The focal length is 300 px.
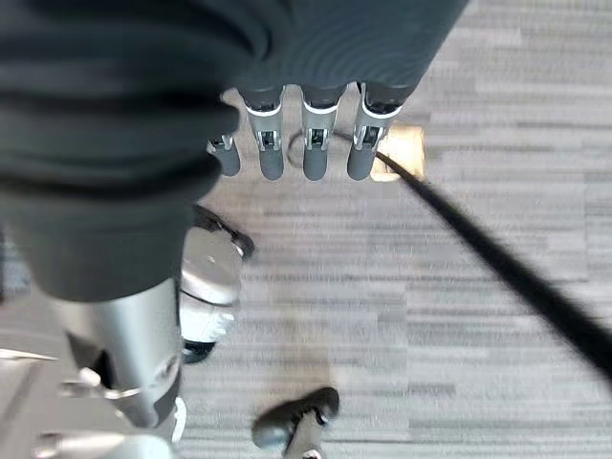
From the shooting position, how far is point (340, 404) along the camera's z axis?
0.628 metres

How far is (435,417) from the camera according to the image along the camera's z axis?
2.015 feet

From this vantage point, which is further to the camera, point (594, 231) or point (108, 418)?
point (594, 231)

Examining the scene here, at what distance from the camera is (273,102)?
0.131 meters

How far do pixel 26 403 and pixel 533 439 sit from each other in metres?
0.854

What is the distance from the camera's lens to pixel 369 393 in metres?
0.621

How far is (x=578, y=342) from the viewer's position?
0.115 ft

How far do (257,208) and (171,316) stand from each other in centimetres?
54.6

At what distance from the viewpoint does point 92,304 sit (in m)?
0.061

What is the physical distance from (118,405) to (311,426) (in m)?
0.614

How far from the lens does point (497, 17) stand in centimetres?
61.3

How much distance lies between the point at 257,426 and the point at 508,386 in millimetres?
516

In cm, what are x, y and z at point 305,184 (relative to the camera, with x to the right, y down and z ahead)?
(3.0, -12.2, 61.3)

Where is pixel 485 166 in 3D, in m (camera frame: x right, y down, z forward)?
(0.389, -0.154, 0.606)

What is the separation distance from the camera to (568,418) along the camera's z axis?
2.025 ft

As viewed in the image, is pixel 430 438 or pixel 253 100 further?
pixel 430 438

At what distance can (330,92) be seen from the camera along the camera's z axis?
130 mm

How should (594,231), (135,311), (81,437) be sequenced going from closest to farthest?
(135,311), (81,437), (594,231)

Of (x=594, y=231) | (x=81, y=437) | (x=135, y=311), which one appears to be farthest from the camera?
(x=594, y=231)

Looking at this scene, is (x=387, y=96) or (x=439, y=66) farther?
(x=439, y=66)

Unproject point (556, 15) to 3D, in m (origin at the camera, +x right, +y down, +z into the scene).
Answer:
(0.551, -0.474, 0.610)

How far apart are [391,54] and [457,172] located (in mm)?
628

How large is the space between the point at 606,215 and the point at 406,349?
0.483m
